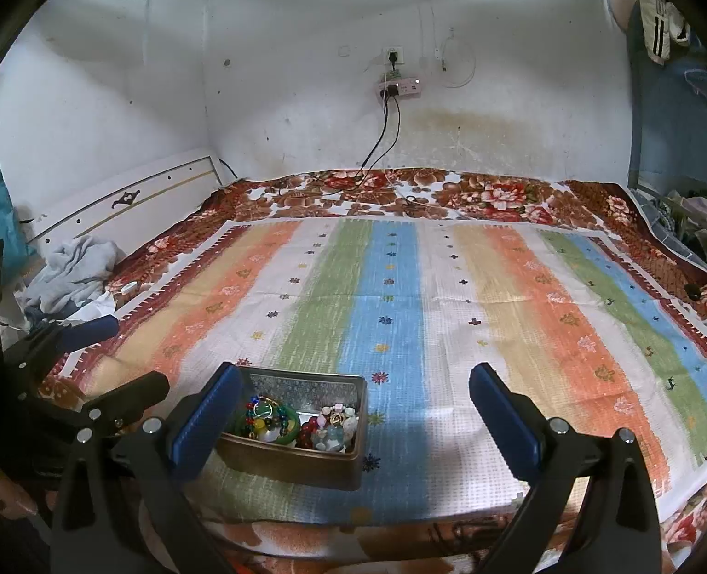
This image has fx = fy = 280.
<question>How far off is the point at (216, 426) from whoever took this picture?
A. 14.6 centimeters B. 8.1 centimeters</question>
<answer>B</answer>
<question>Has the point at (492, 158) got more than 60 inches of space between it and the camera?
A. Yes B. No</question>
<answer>B</answer>
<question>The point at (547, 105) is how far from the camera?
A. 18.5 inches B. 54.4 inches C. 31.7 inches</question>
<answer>C</answer>
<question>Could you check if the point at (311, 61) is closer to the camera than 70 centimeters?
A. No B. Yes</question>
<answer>A</answer>
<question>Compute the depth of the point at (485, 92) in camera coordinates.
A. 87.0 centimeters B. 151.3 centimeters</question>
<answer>A</answer>
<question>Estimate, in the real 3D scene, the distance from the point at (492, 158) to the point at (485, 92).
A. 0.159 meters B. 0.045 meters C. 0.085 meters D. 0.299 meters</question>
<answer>D</answer>
